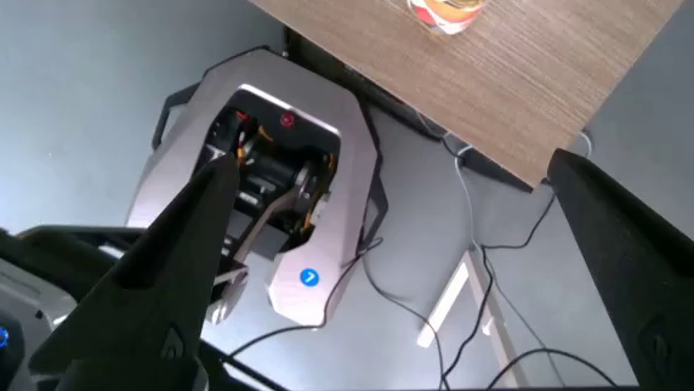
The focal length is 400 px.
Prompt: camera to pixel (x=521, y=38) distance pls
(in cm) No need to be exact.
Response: 35 cm

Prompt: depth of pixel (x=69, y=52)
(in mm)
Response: 1201 mm

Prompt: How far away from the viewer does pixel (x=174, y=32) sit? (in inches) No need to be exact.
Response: 45 in

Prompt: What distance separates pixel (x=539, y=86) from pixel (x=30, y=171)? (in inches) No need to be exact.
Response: 61 in

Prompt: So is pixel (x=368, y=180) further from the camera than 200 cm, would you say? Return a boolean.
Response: False

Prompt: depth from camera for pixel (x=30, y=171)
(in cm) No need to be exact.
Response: 131 cm

